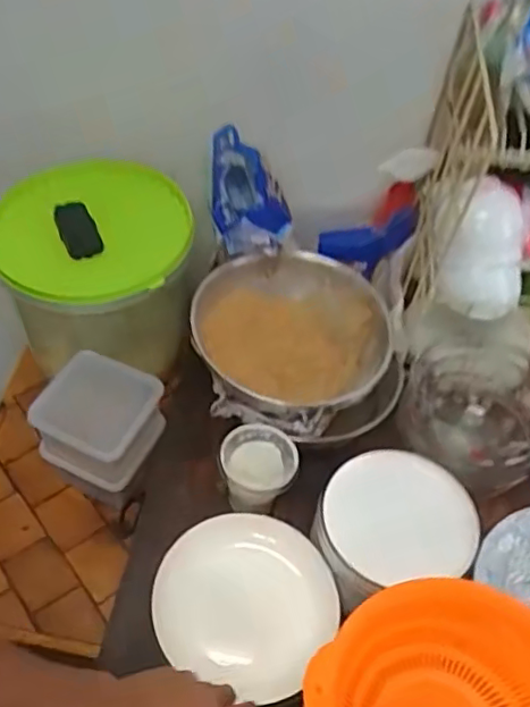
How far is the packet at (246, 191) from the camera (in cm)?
88.9
